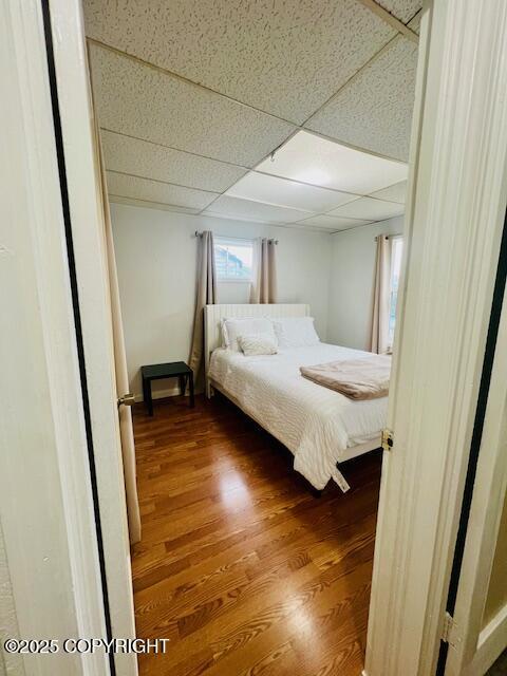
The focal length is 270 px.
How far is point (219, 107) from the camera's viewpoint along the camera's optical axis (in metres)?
1.36

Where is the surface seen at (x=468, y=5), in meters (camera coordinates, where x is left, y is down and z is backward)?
(-0.47, -0.72, -0.58)

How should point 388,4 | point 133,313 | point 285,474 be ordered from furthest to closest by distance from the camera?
point 133,313 > point 285,474 > point 388,4

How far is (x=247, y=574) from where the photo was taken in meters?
1.29

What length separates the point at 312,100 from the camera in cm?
132

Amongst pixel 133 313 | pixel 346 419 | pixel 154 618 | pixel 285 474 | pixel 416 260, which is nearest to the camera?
pixel 416 260

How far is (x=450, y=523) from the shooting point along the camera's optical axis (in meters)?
0.73

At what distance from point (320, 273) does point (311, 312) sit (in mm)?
657

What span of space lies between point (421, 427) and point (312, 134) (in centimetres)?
173

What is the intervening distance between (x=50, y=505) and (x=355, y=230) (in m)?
4.38

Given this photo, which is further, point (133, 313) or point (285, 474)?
point (133, 313)

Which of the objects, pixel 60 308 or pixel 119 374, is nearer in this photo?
pixel 60 308

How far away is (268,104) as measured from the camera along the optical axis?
1.34 metres

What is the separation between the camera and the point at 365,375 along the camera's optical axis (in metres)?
2.04

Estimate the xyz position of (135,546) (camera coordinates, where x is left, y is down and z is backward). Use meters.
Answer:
(0.64, 1.13, -1.43)

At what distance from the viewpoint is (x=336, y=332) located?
172 inches

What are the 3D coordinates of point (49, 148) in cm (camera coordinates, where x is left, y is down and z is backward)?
(28, -26, -37)

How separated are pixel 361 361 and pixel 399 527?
1.77m

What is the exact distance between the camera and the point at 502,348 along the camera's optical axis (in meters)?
0.68

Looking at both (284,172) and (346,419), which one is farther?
(284,172)

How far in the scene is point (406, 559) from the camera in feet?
2.57

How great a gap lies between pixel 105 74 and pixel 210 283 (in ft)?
7.51

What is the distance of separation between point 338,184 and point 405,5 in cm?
148
